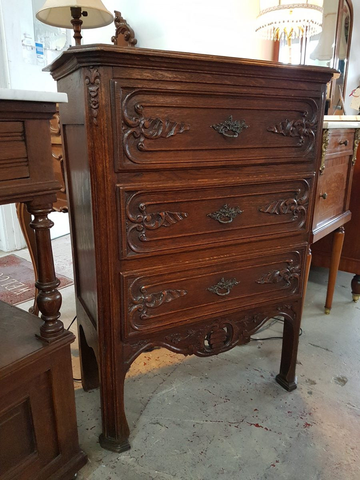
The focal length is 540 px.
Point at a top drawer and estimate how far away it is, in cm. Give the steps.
Pixel: (211, 129)
Endpoints: (116, 127), (316, 129)
Apparent size = √((316 - 116)² + (129 - 127)²) = 200 px
Actual size ≈ 59.0 cm
Depth = focal length × actual size / apparent size = 540 × 59.0 / 200 = 159.3 cm
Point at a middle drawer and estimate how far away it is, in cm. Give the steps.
Pixel: (209, 214)
Endpoints: (118, 225), (309, 201)
Apparent size = √((309 - 118)² + (225 - 201)²) = 193 px
Actual size ≈ 59.3 cm
Depth = focal length × actual size / apparent size = 540 × 59.3 / 193 = 165.9 cm
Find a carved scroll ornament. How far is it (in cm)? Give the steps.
Pixel: (214, 333)
Endpoints: (128, 354), (295, 312)
Apparent size = √((295 - 128)² + (354 - 312)²) = 172 px
Actual size ≈ 58.7 cm
Depth = focal length × actual size / apparent size = 540 × 58.7 / 172 = 184.3 cm
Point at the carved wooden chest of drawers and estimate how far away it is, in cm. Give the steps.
Pixel: (184, 203)
Endpoints: (126, 448), (204, 57)
Apparent size = √((204 - 126)² + (448 - 57)²) = 399 px
Actual size ≈ 122.4 cm
Depth = focal length × actual size / apparent size = 540 × 122.4 / 399 = 165.7 cm
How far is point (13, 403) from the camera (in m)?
1.473
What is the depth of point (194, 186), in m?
1.622
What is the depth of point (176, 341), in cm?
176.4
